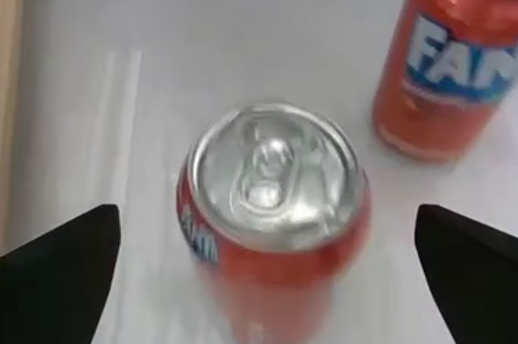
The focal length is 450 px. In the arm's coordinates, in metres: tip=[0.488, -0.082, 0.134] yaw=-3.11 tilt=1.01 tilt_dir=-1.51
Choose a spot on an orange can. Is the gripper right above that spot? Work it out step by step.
Orange can: at (274, 221)
Where the gripper would land: (262, 252)
Gap right in the picture ≈ 0.004 m
Gap up in the picture ≈ 0.008 m
Picture right, in the arm's axes = (cos(yaw), sin(yaw)) = (cos(-3.11), sin(-3.11)) = (-1.000, -0.032)
Picture up, in the arm's axes = (-sin(yaw), cos(yaw)) = (0.032, -1.000)
Move = gap right × picture right + gap up × picture up = 0.004 × (-1.000, -0.032) + 0.008 × (0.032, -1.000) = (-0.004, -0.008) m
Goal = tip + move = (0.488, -0.082) + (-0.004, -0.008) = (0.484, -0.090) m
Distance to move = √((-0.004)² + (-0.008)²) = 0.009 m
Lined up (within 0.02 m)? 0.009 < 0.02, so yes
